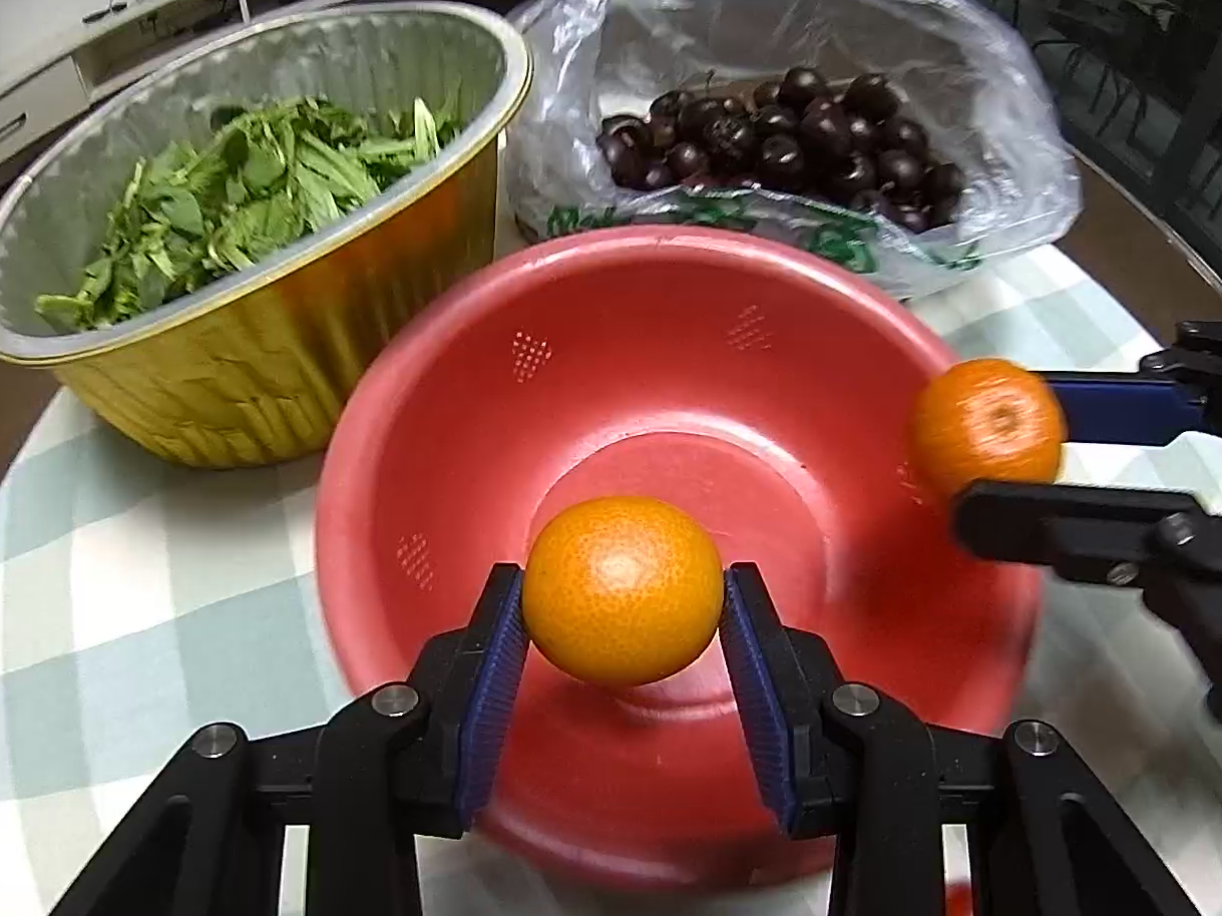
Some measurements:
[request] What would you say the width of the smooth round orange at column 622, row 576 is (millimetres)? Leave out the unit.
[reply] 36
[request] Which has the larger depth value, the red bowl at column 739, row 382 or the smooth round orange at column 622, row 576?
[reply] red bowl
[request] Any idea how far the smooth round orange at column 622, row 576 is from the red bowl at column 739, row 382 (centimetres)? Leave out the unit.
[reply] 13.4
